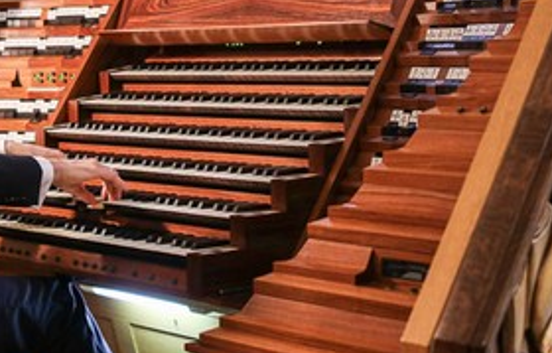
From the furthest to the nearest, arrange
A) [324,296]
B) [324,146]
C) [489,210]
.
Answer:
[324,146] → [324,296] → [489,210]

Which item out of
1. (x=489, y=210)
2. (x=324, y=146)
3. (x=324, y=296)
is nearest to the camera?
(x=489, y=210)

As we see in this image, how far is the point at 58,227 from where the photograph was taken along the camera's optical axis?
10.1 feet

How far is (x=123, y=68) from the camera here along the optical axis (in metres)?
3.66

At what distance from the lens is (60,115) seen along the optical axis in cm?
356

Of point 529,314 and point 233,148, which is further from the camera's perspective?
point 233,148

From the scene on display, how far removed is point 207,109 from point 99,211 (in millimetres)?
391

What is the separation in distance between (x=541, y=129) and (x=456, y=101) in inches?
18.8

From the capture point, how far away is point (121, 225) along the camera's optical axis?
118 inches

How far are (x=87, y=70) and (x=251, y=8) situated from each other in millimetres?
551

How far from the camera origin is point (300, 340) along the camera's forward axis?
2405mm

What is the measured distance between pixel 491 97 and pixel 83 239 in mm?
1002

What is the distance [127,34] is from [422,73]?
1.05m

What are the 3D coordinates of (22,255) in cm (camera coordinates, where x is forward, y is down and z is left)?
(314, 19, 61)

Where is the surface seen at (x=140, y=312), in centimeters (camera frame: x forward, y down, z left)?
(337, 35, 35)

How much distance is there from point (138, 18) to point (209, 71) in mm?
355

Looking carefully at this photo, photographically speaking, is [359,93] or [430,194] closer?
[430,194]

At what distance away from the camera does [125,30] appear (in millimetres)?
3602

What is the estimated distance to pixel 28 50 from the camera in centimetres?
409

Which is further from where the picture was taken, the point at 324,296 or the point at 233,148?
the point at 233,148

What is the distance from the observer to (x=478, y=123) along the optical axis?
2484mm

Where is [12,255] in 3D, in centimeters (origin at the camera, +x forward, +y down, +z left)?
(317, 19, 64)

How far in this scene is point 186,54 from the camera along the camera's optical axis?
360 centimetres
